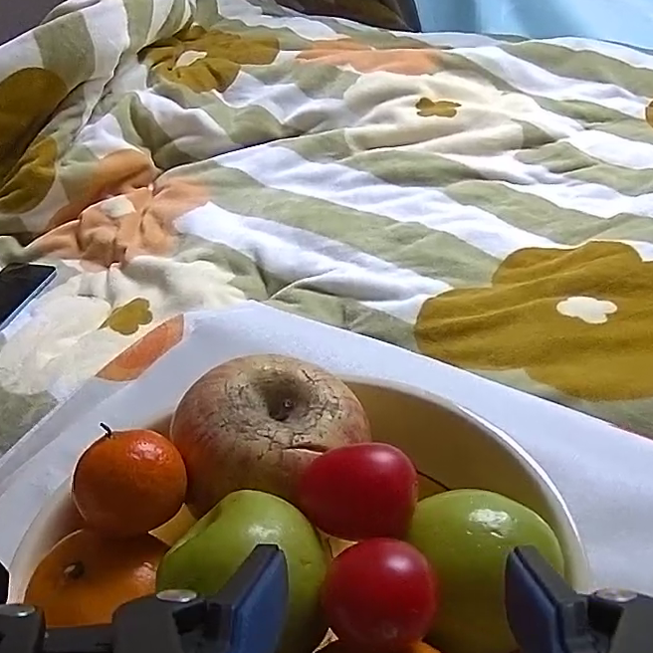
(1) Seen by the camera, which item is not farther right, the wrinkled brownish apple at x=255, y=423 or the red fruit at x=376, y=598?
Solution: The wrinkled brownish apple
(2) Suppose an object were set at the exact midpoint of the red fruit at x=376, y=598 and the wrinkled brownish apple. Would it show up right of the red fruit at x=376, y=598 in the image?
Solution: No
